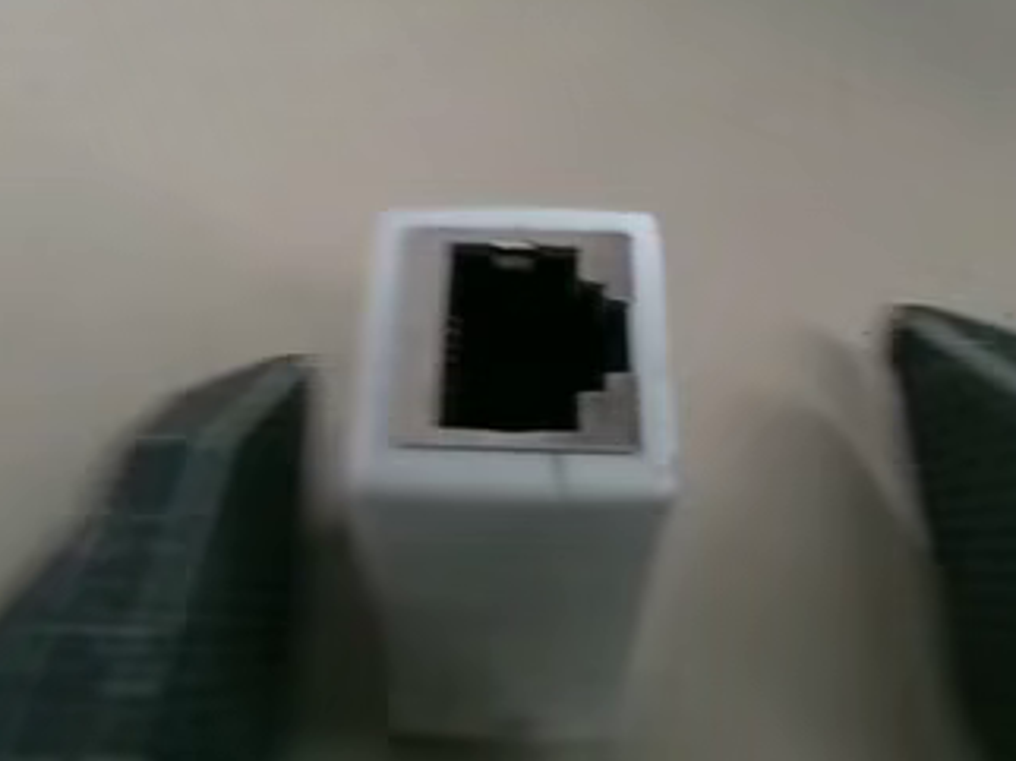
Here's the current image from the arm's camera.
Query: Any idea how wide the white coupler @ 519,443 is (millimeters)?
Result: About 18 millimeters.
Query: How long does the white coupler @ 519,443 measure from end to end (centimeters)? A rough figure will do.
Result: About 4 centimeters.
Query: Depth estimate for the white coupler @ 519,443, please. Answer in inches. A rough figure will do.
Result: About 3 inches.
